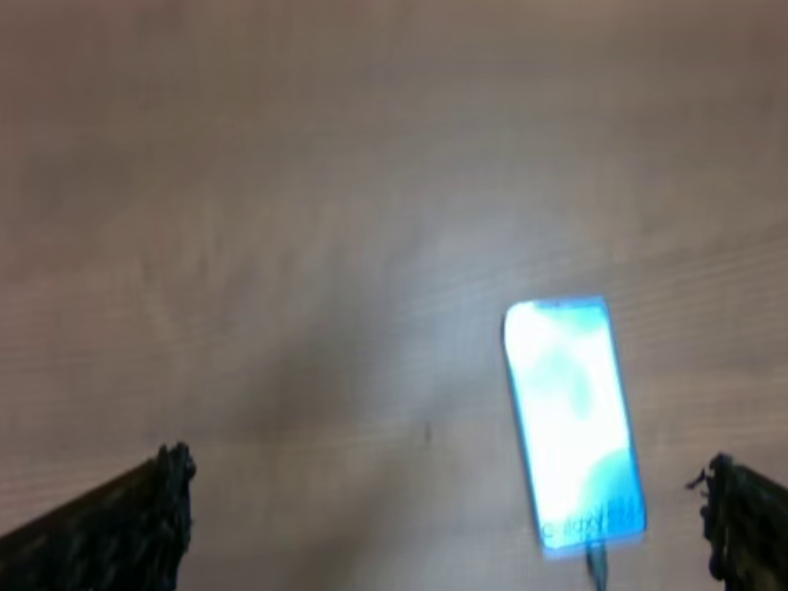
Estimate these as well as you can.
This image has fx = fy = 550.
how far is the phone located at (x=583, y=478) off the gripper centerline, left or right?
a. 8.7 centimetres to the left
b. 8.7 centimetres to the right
b.
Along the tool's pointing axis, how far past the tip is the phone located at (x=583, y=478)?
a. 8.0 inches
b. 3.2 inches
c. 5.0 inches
a.
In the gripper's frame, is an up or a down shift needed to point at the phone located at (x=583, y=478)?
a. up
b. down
b.
